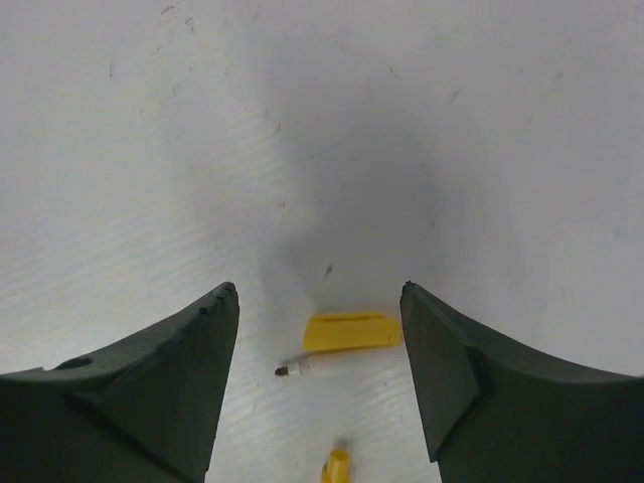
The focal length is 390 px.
How far must the fingertips go to be at the yellow pen cap located at (351, 330)? Give it in inches. No need to be exact. 1 inch
